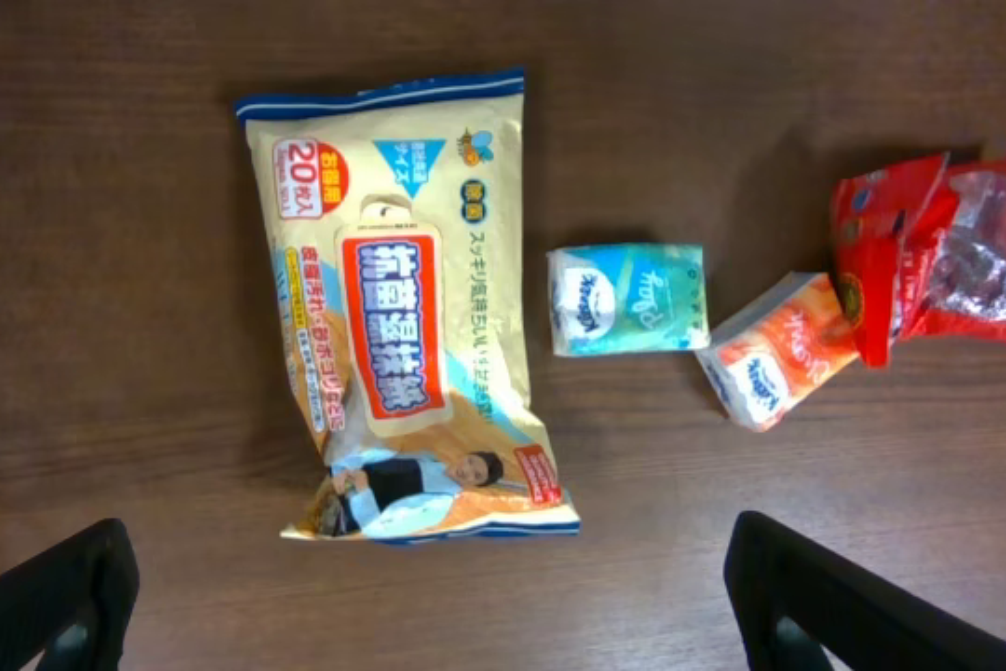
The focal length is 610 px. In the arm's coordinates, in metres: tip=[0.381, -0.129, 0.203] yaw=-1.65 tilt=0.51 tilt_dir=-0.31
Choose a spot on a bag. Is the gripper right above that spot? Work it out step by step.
Bag: at (928, 217)
Where the gripper would land: (380, 428)
Offset right in the image ≈ 0.264 m
Offset up in the image ≈ 0.103 m
Image right, in the arm's axes = (cos(yaw), sin(yaw)) = (cos(-1.65), sin(-1.65)) = (-0.079, -0.997)
Image up, in the arm's axes = (-sin(yaw), cos(yaw)) = (0.997, -0.079)
Move = offset right × image right + offset up × image up = 0.264 × (-0.079, -0.997) + 0.103 × (0.997, -0.079) = (0.082, -0.271) m
New position = tip + move = (0.381, -0.129) + (0.082, -0.271) = (0.463, -0.400) m
Distance to move = √(0.082² + (-0.271)²) = 0.283 m
Lined up (within 0.02 m)? 0.283 ≥ 0.02, so no
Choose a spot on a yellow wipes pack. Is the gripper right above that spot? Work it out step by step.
Yellow wipes pack: at (390, 161)
Where the gripper would land: (380, 428)
Offset right in the image ≈ 0.002 m
Offset up in the image ≈ 0.121 m
Image right, in the arm's axes = (cos(yaw), sin(yaw)) = (cos(-1.65), sin(-1.65)) = (-0.079, -0.997)
Image up, in the arm's axes = (-sin(yaw), cos(yaw)) = (0.997, -0.079)
Move = offset right × image right + offset up × image up = 0.002 × (-0.079, -0.997) + 0.121 × (0.997, -0.079) = (0.120, -0.012) m
New position = tip + move = (0.381, -0.129) + (0.120, -0.012) = (0.501, -0.141) m
Distance to move = √(0.120² + (-0.012)²) = 0.121 m
Lined up (within 0.02 m)? 0.121 ≥ 0.02, so no
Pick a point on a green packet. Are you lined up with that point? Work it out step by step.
Green packet: at (626, 287)
Where the gripper would land: (380, 428)
Offset right in the image ≈ 0.120 m
Offset up in the image ≈ 0.067 m
Image right, in the arm's axes = (cos(yaw), sin(yaw)) = (cos(-1.65), sin(-1.65)) = (-0.079, -0.997)
Image up, in the arm's axes = (-sin(yaw), cos(yaw)) = (0.997, -0.079)
Move = offset right × image right + offset up × image up = 0.120 × (-0.079, -0.997) + 0.067 × (0.997, -0.079) = (0.057, -0.125) m
New position = tip + move = (0.381, -0.129) + (0.057, -0.125) = (0.438, -0.254) m
Distance to move = √(0.057² + (-0.125)²) = 0.137 m
Lined up (within 0.02 m)? 0.137 ≥ 0.02, so no
